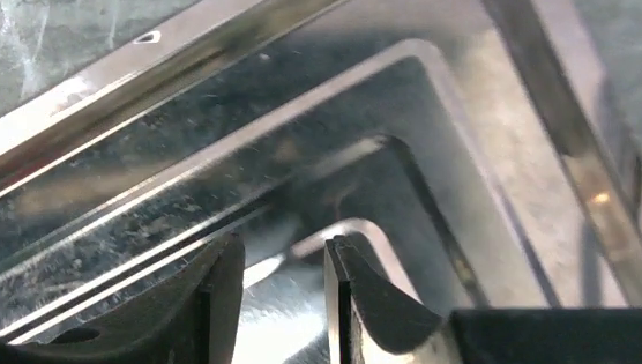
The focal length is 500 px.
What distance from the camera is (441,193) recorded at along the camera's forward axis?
17.4cm

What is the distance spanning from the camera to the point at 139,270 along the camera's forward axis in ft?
0.571

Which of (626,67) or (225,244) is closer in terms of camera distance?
(225,244)

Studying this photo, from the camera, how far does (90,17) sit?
16.3 cm

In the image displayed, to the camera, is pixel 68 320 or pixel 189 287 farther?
pixel 68 320

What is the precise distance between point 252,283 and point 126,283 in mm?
45

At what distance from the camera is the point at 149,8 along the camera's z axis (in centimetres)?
16.4

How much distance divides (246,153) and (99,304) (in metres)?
0.076

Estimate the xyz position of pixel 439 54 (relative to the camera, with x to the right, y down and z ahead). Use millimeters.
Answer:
(39, -42, 168)

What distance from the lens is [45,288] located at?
174 mm

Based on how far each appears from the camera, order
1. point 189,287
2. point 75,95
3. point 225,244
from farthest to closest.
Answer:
1. point 75,95
2. point 225,244
3. point 189,287

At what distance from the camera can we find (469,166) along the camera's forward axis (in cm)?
17.3

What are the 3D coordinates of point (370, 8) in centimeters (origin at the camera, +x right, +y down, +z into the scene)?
(1.6, -5.7, 16.6)

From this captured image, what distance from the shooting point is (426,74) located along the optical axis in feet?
0.555

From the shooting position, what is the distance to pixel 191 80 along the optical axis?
0.166 meters

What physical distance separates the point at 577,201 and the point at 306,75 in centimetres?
10.3

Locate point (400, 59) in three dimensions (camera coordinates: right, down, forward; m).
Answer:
(0.026, -0.041, 0.168)

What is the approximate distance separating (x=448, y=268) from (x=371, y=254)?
0.091 feet

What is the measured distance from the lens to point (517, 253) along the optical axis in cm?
17.7

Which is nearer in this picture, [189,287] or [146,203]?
[189,287]

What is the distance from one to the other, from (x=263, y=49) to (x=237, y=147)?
1.34 inches

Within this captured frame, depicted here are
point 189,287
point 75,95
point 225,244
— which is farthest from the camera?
point 75,95
